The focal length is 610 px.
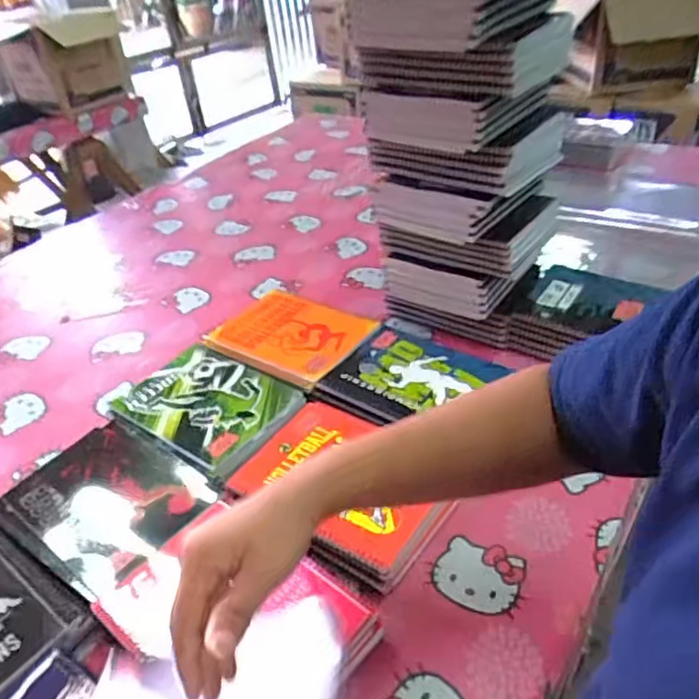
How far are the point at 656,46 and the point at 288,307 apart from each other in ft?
6.19

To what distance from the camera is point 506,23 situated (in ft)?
2.10

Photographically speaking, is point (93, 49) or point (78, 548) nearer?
point (78, 548)

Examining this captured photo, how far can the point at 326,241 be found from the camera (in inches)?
47.73

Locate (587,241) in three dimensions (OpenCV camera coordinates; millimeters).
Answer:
(391, -178, 1004)

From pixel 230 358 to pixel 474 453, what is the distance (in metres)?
0.49

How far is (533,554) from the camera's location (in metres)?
0.59

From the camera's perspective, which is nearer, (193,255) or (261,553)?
(261,553)

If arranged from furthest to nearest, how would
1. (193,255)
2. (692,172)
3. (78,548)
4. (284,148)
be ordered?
(284,148) → (692,172) → (193,255) → (78,548)

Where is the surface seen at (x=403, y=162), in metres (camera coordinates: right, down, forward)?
(0.068, -0.233, 0.764)

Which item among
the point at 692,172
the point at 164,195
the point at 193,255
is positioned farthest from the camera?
the point at 164,195

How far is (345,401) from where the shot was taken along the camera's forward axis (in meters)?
0.74

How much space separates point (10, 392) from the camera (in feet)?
2.89

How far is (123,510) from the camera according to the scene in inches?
24.45

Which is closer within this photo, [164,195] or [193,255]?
[193,255]

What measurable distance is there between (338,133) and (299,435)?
1234mm

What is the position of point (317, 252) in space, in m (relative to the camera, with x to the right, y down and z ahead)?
(-0.061, -0.182, 1.157)

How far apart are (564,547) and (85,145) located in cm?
242.5

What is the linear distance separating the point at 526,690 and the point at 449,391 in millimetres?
325

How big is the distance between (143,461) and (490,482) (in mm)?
414

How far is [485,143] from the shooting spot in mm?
684

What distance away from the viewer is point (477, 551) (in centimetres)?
59.5

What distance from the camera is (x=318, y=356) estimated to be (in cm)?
80.5
